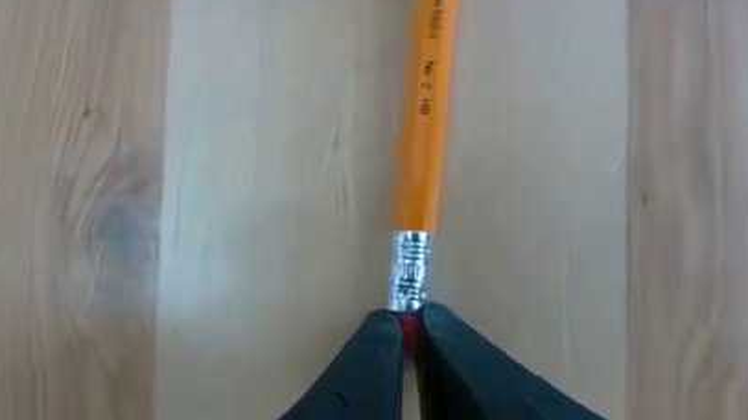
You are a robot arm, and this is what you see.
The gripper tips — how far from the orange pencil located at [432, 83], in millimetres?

45 millimetres

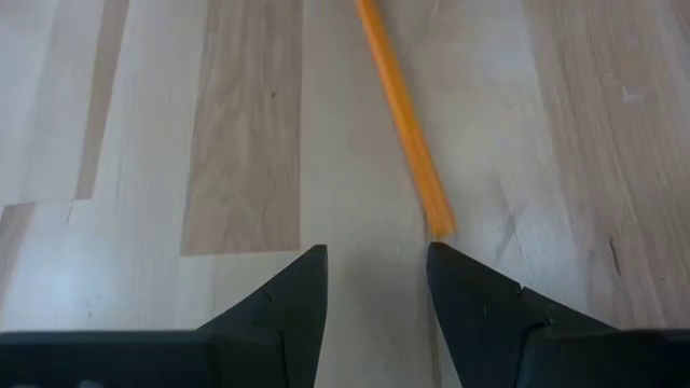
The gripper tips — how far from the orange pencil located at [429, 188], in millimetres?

31 millimetres

